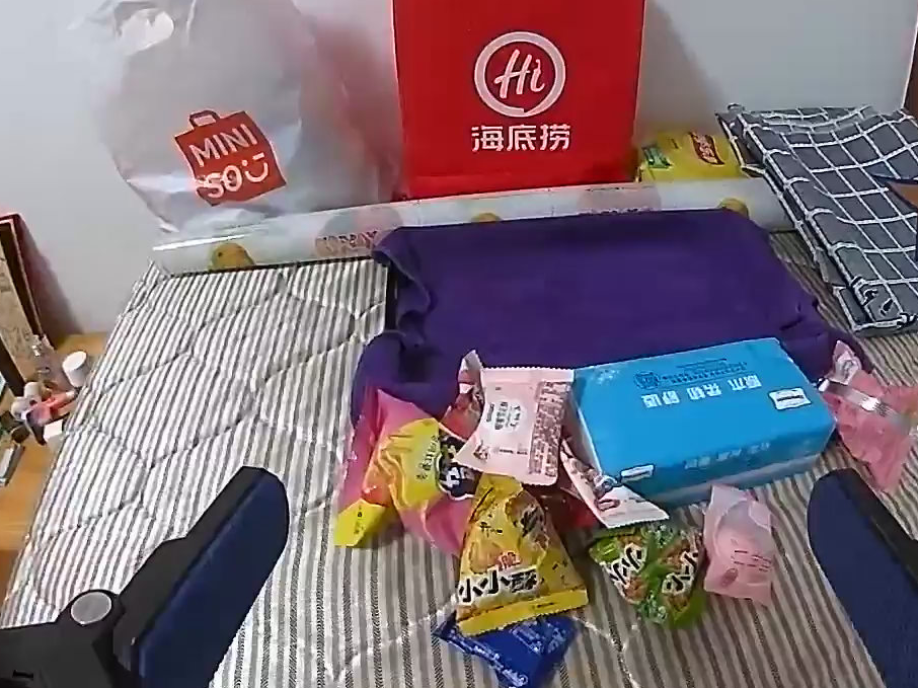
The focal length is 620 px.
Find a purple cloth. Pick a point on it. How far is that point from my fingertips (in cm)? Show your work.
Where the fingertips would meet: at (548, 458), depth ~ 13.1 cm
Purple cloth: at (586, 289), depth ~ 54.1 cm
Ahead = object depth - fingertip depth = 54.1 - 13.1 = 41.0 cm
Right of the fingertips ~ 3.2 cm
Down from the fingertips ~ -4.1 cm
Straight-line distance = sqrt(ahead**2 + right**2 + down**2) = sqrt(41.0**2 + 3.2**2 + (-4.1)**2) = 41.3 cm
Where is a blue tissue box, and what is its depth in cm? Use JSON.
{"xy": [675, 426], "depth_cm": 34.5}
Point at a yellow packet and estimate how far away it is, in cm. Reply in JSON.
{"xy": [518, 572], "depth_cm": 28.4}
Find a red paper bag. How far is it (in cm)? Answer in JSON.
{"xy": [518, 42], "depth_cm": 53.5}
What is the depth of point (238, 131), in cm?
49.7
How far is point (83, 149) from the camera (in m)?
0.603
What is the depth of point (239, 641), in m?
0.276
